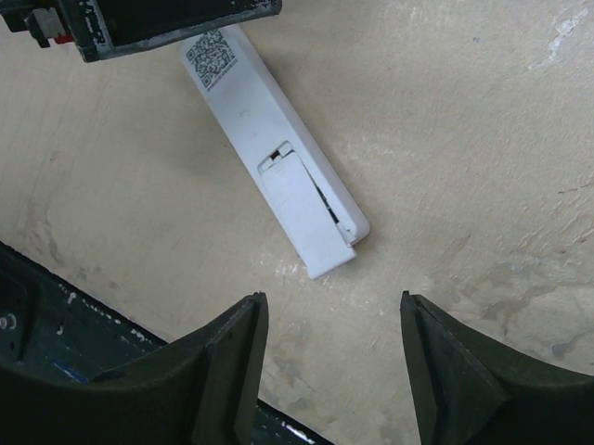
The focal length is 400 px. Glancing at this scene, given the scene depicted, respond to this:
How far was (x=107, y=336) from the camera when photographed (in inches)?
12.40

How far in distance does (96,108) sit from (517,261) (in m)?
0.298

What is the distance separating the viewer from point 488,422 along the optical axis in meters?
0.064

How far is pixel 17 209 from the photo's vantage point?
1.206 feet

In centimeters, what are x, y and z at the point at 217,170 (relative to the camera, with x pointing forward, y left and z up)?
(25.7, 4.8, 3.2)

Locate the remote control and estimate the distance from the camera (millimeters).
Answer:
(258,111), 214 millimeters

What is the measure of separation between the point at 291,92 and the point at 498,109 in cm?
11.0

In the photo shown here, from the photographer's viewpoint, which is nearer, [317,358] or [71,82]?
[317,358]

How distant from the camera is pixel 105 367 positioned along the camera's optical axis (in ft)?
1.039

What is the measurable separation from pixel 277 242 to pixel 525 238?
0.131 metres

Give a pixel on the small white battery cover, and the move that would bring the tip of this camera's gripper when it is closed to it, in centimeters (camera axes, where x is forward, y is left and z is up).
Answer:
(301, 209), offset (5.6, 1.1, 3.5)

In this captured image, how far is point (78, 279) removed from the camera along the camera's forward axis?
332 mm

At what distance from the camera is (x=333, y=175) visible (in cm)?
20.4

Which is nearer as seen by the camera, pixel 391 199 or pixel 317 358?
pixel 391 199

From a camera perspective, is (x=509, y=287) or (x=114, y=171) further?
(x=114, y=171)

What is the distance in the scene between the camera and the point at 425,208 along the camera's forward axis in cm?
19.3

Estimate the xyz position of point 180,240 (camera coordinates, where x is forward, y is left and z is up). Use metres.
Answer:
(0.276, 0.076, -0.012)

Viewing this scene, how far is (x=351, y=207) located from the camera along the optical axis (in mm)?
196

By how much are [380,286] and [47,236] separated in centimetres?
28.5
